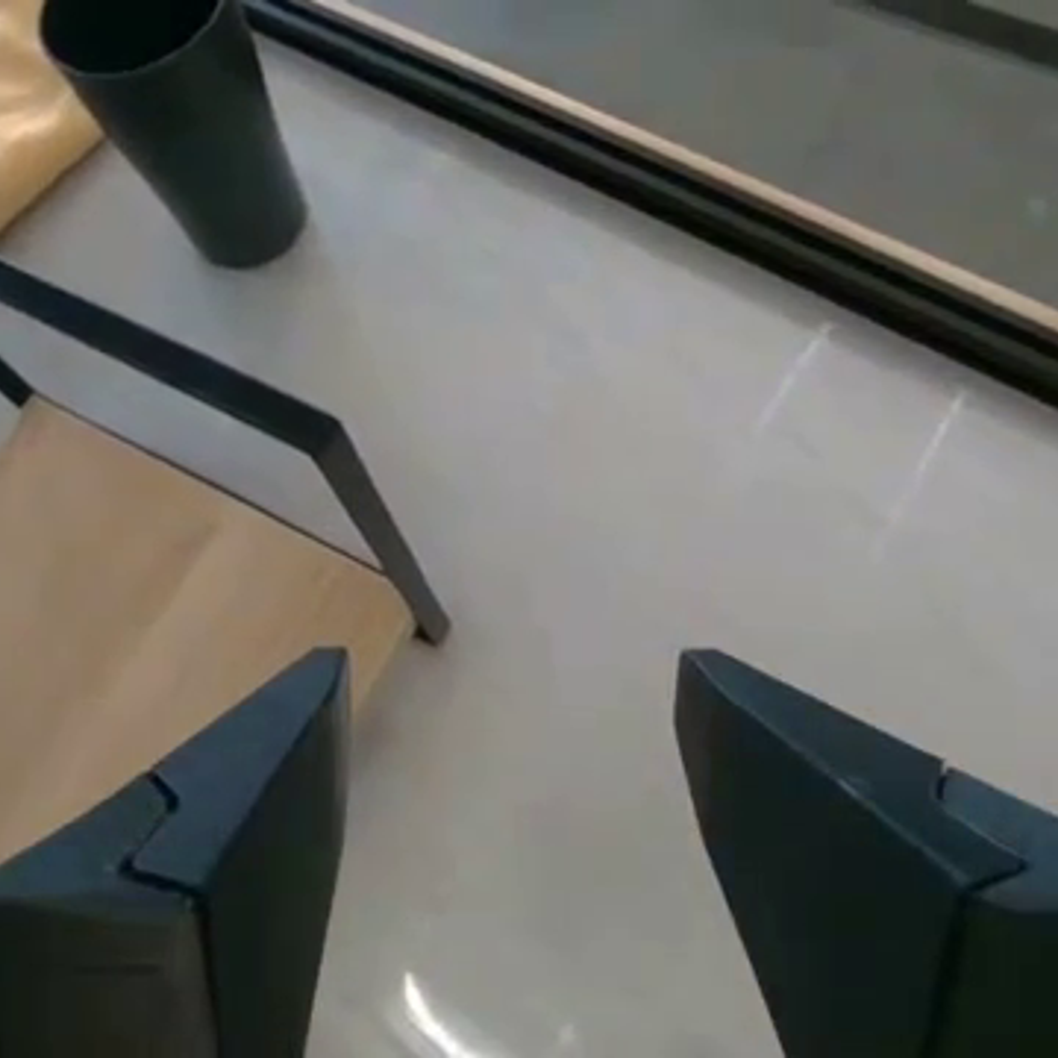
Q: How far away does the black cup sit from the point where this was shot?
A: 0.357 m
